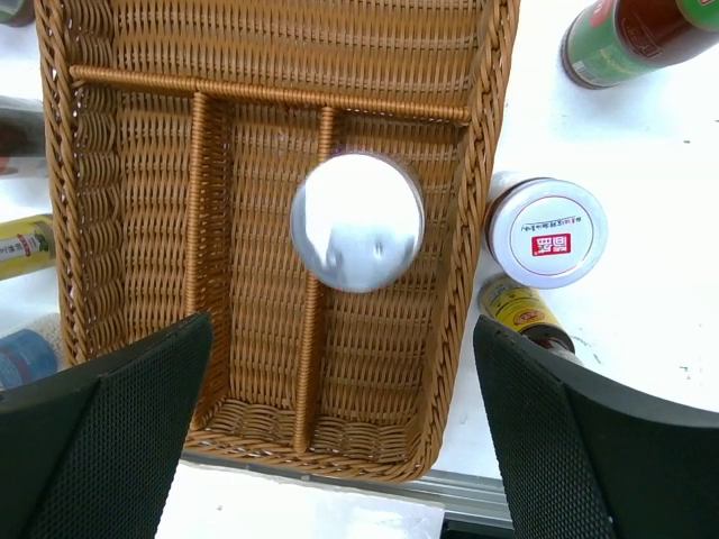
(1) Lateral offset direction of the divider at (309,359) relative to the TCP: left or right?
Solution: left
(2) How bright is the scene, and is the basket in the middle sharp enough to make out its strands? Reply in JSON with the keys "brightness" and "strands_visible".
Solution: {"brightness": "bright", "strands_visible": true}
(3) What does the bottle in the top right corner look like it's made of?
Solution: Glass, by the look of it
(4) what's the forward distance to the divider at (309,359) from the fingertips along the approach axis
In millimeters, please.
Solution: 72
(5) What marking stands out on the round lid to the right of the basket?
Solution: A red rectangle with white characters
